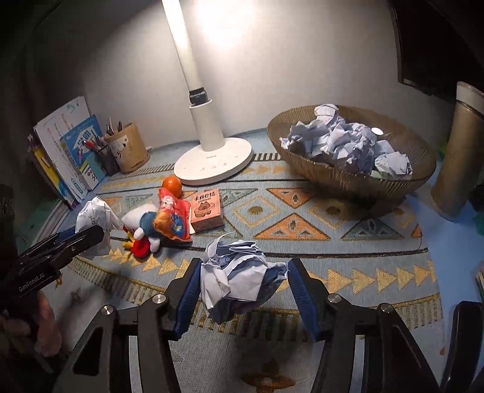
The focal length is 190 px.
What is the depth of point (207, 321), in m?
0.155
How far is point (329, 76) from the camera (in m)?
0.266
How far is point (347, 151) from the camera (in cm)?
15.4
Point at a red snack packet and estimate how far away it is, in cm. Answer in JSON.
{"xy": [172, 215], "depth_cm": 21.8}
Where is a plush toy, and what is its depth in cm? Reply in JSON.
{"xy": [145, 224], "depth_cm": 21.5}
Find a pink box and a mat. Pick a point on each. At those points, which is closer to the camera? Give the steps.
Pink box: at (207, 209), depth: about 23.6 cm
Mat: at (302, 227), depth: about 21.2 cm
Compare the depths: 21.2 < 23.6
Closer: mat
